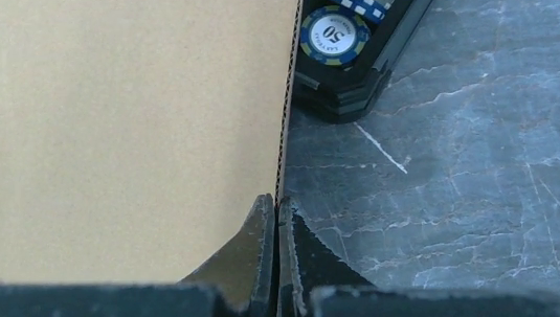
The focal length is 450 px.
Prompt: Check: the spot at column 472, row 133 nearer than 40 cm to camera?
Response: yep

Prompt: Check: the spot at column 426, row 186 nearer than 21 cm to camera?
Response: nope

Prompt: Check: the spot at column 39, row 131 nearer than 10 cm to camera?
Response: nope

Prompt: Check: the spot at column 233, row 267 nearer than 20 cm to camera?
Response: yep

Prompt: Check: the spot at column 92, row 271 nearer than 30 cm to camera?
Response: yep

